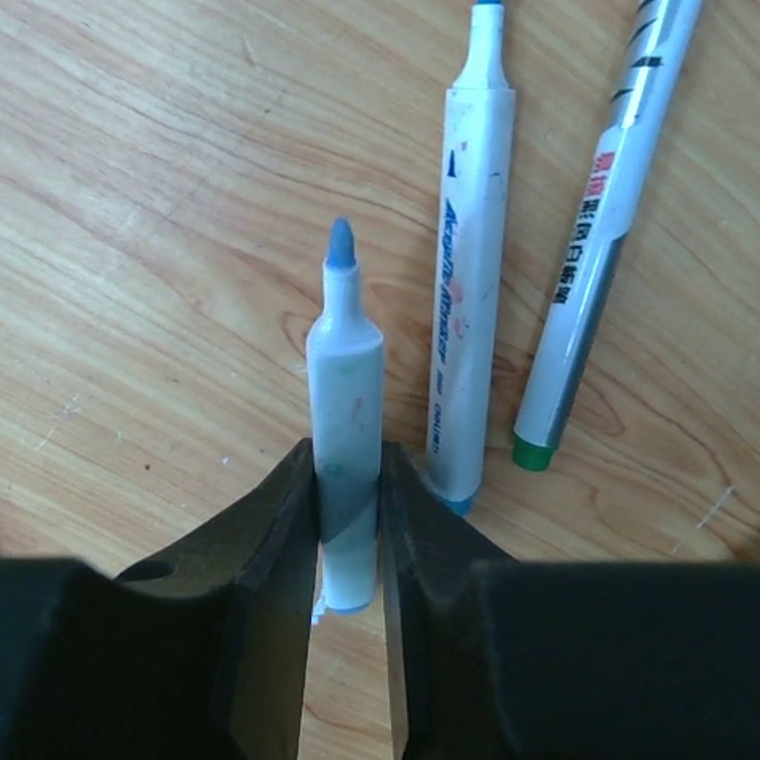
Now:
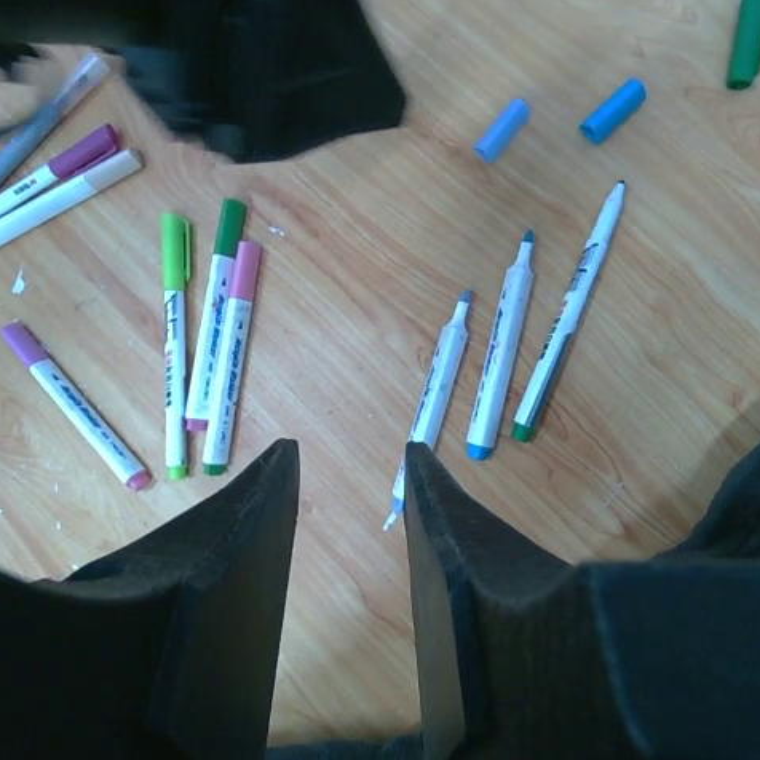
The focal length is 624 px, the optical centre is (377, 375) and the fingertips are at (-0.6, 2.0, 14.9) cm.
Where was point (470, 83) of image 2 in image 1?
out of view
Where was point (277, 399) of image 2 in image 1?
[37, 465]
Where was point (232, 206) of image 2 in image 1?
out of view
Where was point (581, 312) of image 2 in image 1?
[647, 176]
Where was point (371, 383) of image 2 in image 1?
[206, 403]
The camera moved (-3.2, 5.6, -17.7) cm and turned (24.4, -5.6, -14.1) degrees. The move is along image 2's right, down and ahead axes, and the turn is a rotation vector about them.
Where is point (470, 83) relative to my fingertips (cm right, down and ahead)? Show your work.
In image 1: out of view, so can't triangulate
Estimated depth ≈ 30.9 cm
Right of the camera ≈ 4.7 cm
Down from the camera ≈ -14.6 cm
Offset = (right, down, depth) − fingertips = (4.7, -14.6, 30.9) − (-0.6, 2.0, 14.9) = (5.3, -16.6, 16.0) cm
Between the fingers? no
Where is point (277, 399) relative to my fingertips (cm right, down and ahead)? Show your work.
In image 1: (37, 465)
Lens distortion: small
With the camera's turn undone = (37, 465) rotated by (-24.4, 5.6, 14.1) degrees = (27, 664)
Shift in y = 664 − 399 = 265 px
Pixels from centre = 664 − 375 = 289 px
Depth = (focal length × move down − pixels from centre × move ahead) / shift = (624 × 5.6 − 289 × (-17.7)) / 265 = (3494.4 − (-5115.3)) / 265 = 8609.7 / 265 = 32.5 cm
Right of the camera = (x − centre x) × depth / focal length = (277 − 377) × 32.5 / 624 = -5.2 cm
Down from the camera = (y − centre y) × depth / focal length = (399 − 375) × 32.5 / 624 = 1.2 cm
Offset = (right, down, depth) − fingertips = (-5.2, 1.2, 32.5) − (-0.6, 2.0, 14.9) = (-4.6, -0.8, 17.6) cm
Between the fingers? no
